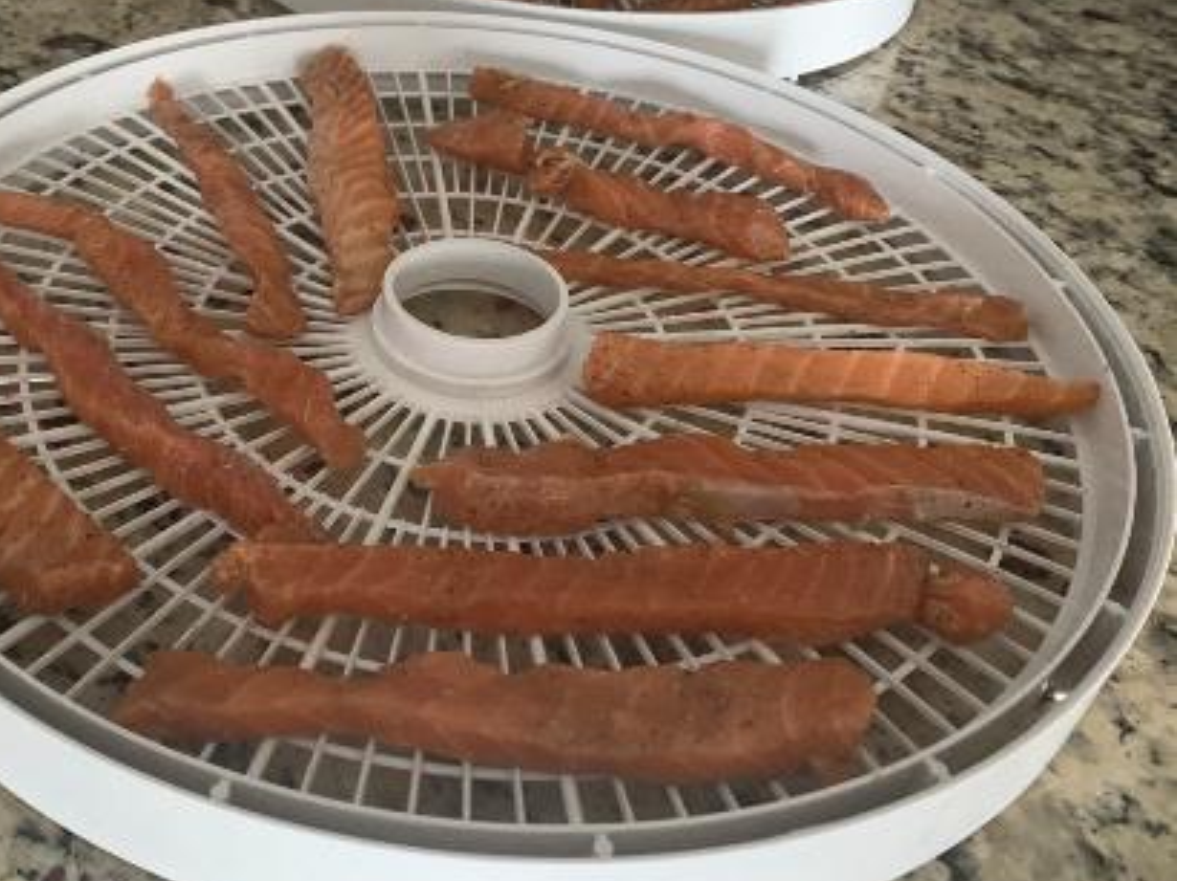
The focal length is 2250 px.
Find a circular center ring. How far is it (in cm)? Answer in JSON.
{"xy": [472, 351], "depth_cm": 58.7}
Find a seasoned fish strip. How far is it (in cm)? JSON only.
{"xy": [618, 589], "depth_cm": 51.8}
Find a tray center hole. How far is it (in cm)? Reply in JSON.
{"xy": [475, 311], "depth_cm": 63.5}
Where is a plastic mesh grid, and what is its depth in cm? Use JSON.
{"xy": [429, 434], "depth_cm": 58.0}
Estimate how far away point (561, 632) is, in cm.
51.9
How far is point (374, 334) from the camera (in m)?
0.604
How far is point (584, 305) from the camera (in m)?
0.629
